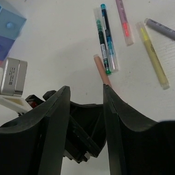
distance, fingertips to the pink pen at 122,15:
0.22 metres
